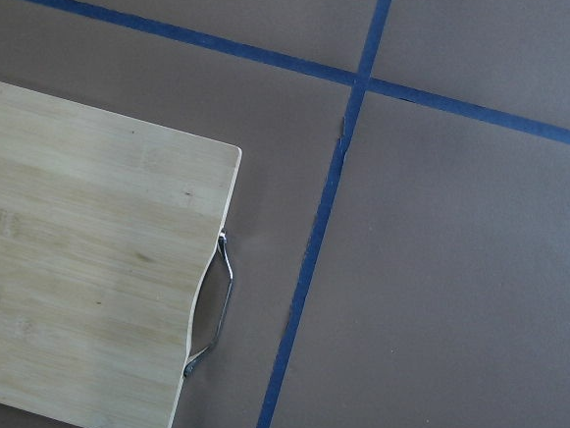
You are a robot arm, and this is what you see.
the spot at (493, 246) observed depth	0.356 metres
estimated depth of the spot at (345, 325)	0.360 metres
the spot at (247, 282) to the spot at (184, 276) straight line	0.049 metres
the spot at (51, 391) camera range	0.354 metres
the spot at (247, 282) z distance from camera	0.358 metres
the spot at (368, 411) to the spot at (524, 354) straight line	0.130 metres
